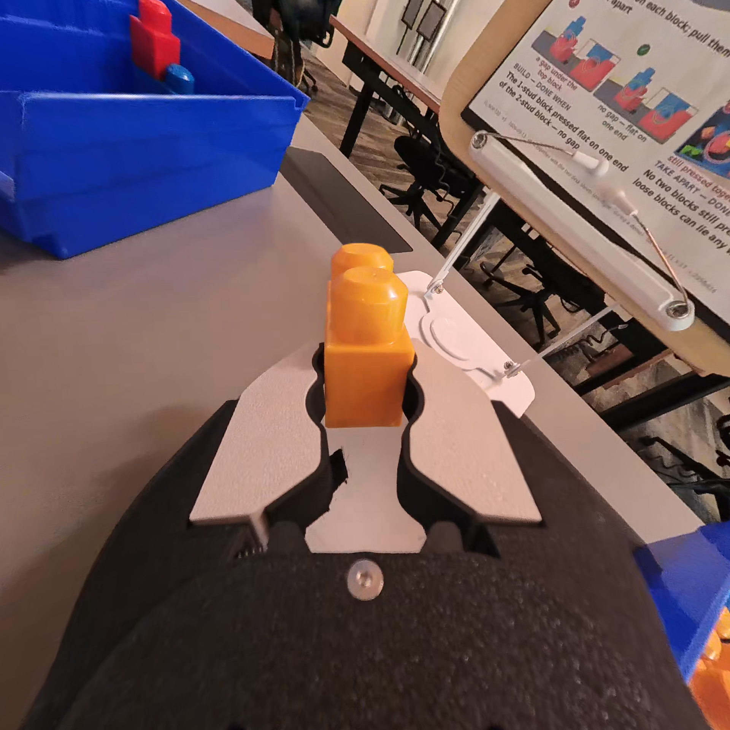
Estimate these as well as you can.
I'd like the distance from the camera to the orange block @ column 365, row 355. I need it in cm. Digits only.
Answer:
10.5
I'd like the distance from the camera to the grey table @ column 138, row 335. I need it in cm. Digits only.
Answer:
20.3
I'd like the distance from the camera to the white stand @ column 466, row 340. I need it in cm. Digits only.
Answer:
36.6
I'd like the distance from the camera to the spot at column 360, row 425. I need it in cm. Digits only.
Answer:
12.5
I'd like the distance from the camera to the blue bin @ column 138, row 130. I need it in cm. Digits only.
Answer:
19.5
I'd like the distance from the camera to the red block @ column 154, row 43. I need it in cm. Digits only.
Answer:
31.4
